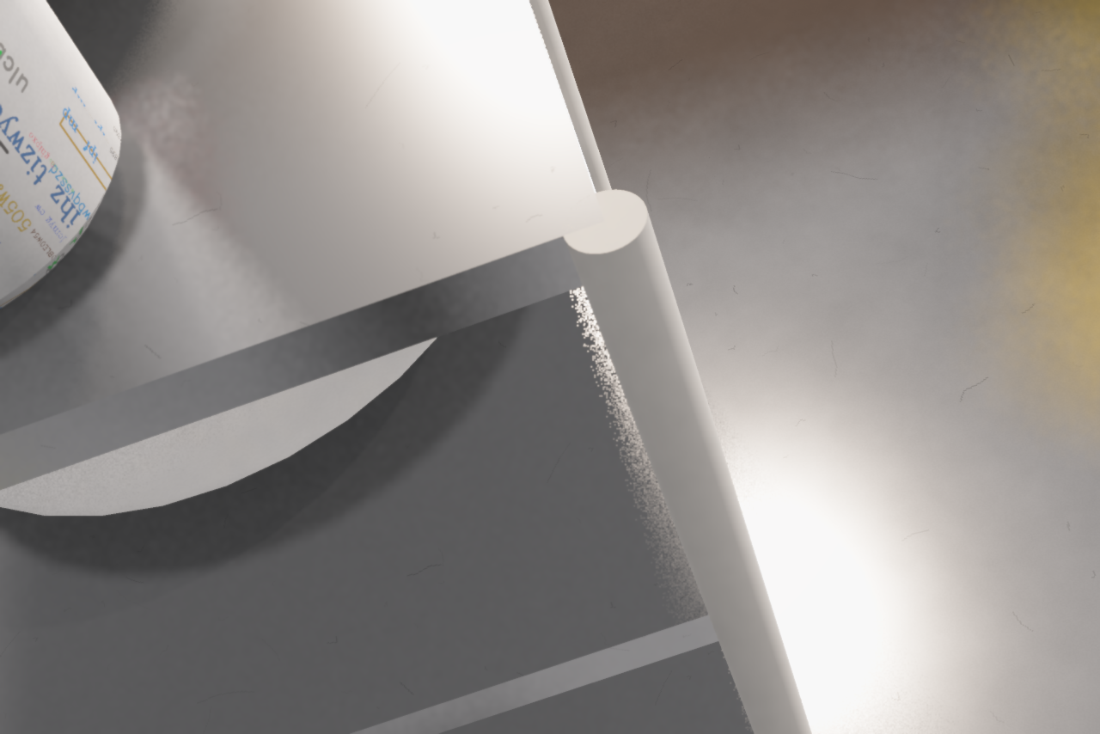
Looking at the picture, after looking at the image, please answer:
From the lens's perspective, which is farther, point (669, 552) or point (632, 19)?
point (632, 19)

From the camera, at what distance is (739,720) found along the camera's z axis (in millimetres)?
485

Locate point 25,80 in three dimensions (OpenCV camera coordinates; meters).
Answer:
(-0.096, -0.053, 0.269)

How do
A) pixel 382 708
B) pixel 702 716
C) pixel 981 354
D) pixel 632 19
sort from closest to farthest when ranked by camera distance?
1. pixel 382 708
2. pixel 702 716
3. pixel 981 354
4. pixel 632 19

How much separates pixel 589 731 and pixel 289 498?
0.482ft

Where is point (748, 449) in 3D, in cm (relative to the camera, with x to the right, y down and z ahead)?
(10.0, 4.1, 73.6)

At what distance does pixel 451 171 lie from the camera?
27.6cm

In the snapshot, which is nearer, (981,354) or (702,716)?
(702,716)

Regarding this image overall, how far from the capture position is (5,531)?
440 millimetres

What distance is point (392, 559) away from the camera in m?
0.394

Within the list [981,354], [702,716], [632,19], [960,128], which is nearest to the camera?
[702,716]

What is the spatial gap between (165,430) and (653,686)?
10.68 inches

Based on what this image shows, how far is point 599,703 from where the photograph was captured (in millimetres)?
503

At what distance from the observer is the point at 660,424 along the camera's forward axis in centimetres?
28.9

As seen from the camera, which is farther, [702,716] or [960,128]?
[960,128]

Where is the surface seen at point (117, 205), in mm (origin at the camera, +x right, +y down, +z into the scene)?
(-88, -33, 297)

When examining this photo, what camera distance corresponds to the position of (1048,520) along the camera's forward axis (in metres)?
0.666

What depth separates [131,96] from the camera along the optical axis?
32.0cm

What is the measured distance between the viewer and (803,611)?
26.43 inches

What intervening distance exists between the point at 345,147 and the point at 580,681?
0.503 feet

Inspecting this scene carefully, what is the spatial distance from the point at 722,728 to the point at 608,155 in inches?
19.13

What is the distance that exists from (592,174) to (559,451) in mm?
338

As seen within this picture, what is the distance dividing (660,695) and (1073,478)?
27.7 cm
